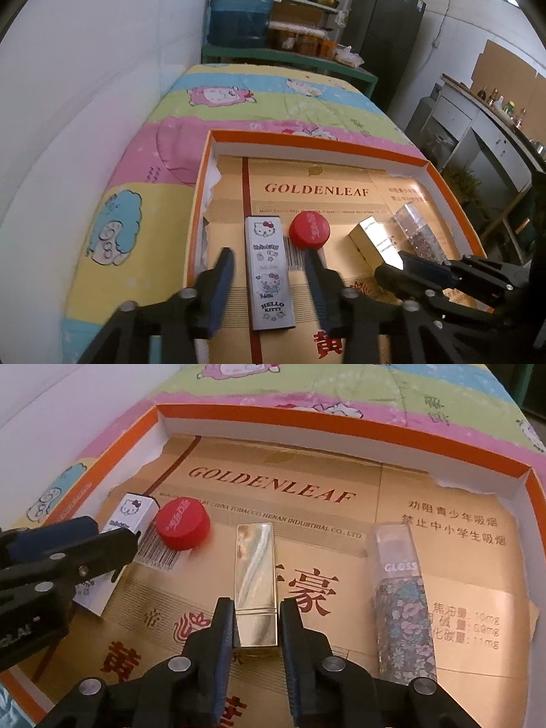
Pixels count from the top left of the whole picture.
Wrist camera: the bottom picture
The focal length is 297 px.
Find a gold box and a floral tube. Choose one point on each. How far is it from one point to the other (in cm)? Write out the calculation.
Gold box: pixel (255, 585), depth ~ 12.1 cm
Floral tube: pixel (403, 604), depth ~ 10.7 cm
Gap in the image plane ~ 6.0 cm
Depth gap = 12.1 - 10.7 = 1.4 cm
Straight-line distance = sqrt(gap in the image plane**2 + depth gap**2) = sqrt(6.0**2 + 1.4**2) = 6.2 cm
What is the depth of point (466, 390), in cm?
27.9
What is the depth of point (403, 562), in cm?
11.8
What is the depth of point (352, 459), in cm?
19.7
